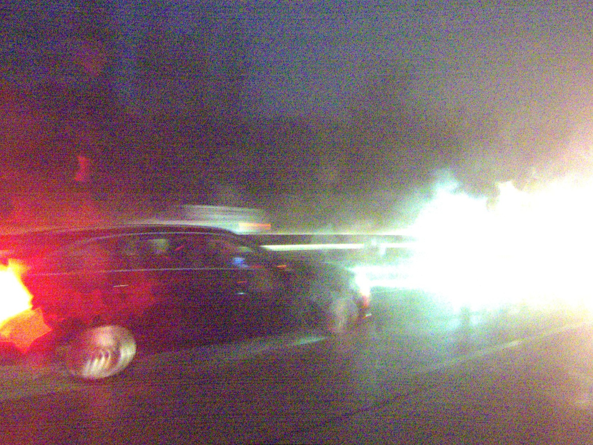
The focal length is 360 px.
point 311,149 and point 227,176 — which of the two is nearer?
point 227,176

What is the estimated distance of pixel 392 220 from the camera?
34.0m

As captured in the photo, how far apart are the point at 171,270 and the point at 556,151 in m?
24.7

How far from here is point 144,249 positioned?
12.1ft

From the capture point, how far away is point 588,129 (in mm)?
21094

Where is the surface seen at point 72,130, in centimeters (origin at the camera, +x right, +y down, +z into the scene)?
(-1508, -595, 2450)

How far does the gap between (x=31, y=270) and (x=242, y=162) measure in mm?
24681

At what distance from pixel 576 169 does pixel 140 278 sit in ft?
84.8

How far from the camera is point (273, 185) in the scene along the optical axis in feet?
106

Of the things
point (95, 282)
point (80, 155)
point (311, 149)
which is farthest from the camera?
point (311, 149)

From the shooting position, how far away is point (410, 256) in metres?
13.2

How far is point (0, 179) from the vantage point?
69.5 feet

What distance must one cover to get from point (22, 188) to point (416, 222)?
3190 cm

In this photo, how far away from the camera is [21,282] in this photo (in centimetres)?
309

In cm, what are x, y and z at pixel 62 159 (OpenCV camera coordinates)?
(-1657, -429, 2580)

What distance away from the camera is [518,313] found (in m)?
6.37

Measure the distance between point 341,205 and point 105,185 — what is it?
1845 centimetres

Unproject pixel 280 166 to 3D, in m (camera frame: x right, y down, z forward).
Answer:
(-1.32, -4.41, 29.85)

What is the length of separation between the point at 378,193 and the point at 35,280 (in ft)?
112

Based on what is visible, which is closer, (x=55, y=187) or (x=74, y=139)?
(x=55, y=187)

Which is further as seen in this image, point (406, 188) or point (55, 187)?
point (406, 188)

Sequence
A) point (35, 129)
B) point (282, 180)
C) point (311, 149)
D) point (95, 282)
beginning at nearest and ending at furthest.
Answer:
1. point (95, 282)
2. point (35, 129)
3. point (282, 180)
4. point (311, 149)

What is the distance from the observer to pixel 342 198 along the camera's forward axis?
32004 mm
